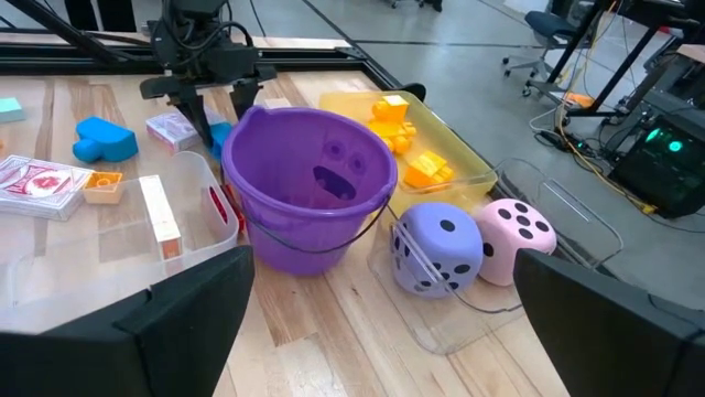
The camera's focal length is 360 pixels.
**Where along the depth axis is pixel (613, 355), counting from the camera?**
About 0.072 m.

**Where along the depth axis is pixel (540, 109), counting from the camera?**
About 3.227 m.

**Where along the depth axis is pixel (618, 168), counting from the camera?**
About 2.490 m.

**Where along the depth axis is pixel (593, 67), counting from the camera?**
About 3.462 m.

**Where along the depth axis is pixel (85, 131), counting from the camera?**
About 0.448 m.

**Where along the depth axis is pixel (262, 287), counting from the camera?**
About 0.380 m.

